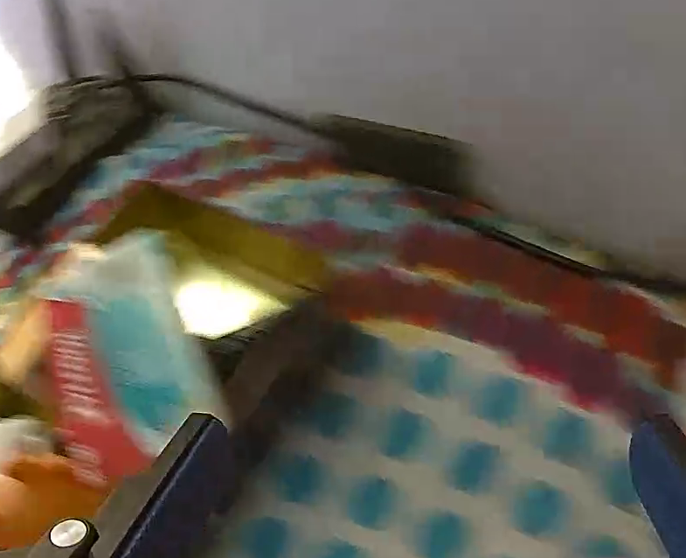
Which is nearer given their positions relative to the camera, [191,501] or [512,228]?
[191,501]

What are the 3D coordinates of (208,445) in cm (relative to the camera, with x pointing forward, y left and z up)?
(10.2, 2.8, -3.3)

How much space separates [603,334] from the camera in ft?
0.749

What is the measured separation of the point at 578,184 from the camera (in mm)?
253

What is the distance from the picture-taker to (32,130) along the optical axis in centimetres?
36.7

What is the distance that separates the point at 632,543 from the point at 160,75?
456mm

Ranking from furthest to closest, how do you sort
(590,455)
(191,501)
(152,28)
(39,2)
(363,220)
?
(39,2) → (152,28) → (363,220) → (590,455) → (191,501)

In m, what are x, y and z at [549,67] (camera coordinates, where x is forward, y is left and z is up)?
(0.215, -0.090, 0.095)

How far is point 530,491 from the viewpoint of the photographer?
0.198m

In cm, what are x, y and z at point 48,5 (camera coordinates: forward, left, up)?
(42.4, 30.3, 26.1)

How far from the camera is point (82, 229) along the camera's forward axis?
378mm

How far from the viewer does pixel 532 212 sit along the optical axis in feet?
0.946

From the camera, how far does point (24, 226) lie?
36.5cm

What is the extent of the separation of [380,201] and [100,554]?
264 mm

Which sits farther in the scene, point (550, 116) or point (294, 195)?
point (294, 195)

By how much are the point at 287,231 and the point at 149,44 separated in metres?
0.226

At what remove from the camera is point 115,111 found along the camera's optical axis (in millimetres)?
410

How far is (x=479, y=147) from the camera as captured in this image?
27.9 cm

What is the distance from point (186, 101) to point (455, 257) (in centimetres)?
27.6

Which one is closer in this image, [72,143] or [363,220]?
[363,220]

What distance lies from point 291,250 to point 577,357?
139mm

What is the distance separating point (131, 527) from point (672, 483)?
0.299 feet

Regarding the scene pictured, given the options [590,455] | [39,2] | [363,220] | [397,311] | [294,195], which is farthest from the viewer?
[39,2]
